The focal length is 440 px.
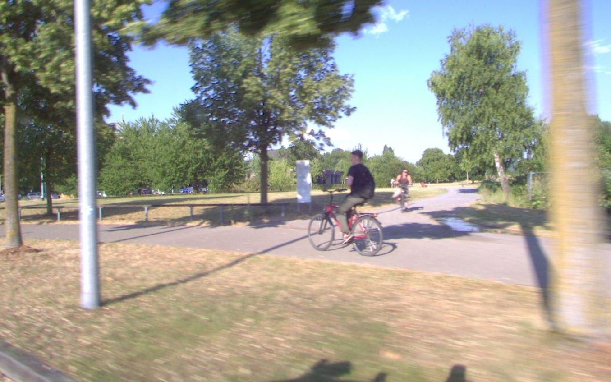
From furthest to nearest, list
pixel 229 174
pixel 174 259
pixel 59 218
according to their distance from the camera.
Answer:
pixel 229 174
pixel 59 218
pixel 174 259

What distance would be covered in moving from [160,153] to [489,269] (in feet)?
142

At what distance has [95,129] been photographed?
526 cm

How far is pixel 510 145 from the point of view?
2900 cm

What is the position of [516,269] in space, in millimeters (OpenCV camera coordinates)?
(3114, 1115, 6622)

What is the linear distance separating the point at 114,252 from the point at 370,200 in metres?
5.71

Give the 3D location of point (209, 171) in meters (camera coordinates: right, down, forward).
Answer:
(-9.88, -1.94, 45.50)

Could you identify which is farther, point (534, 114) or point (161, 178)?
point (161, 178)

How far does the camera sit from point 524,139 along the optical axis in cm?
2973

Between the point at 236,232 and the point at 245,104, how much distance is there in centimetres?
389

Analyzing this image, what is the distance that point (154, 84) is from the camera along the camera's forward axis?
9.09m

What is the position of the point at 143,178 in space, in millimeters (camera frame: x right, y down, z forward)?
(-20903, -1484, 56519)

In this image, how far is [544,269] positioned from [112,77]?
7.95 m

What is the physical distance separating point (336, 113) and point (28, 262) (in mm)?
11457

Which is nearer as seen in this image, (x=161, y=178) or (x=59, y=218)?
(x=59, y=218)

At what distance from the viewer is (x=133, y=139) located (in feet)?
171

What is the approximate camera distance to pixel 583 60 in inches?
128

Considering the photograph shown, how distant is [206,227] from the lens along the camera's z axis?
13.8 meters

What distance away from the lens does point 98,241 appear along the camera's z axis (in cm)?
524

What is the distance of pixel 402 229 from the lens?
11553mm

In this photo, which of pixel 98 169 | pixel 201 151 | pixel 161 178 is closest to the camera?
pixel 98 169

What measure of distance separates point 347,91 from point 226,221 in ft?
20.1
